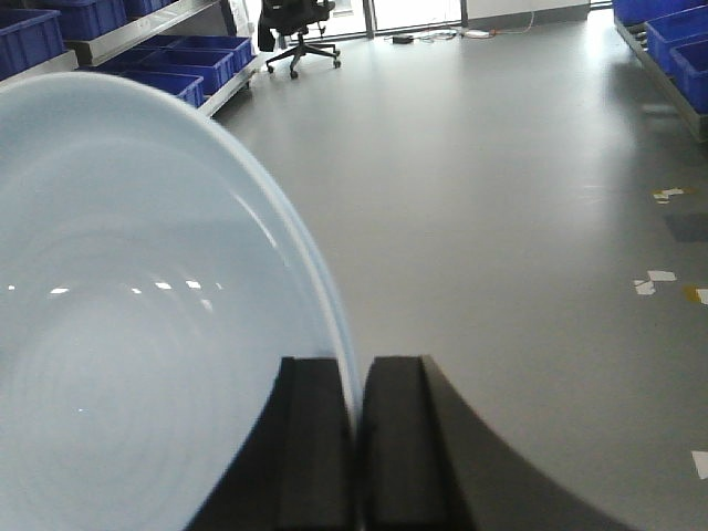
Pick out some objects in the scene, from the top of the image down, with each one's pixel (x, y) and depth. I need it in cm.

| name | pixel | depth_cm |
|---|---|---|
| blue plastic bin | [665, 33] | 265.2 |
| blue plastic bin | [28, 38] | 212.0 |
| metal shelf rack | [101, 49] | 242.0 |
| blue plastic bin | [241, 50] | 378.9 |
| blue plastic bin | [690, 60] | 223.5 |
| blue plastic bin | [216, 69] | 334.5 |

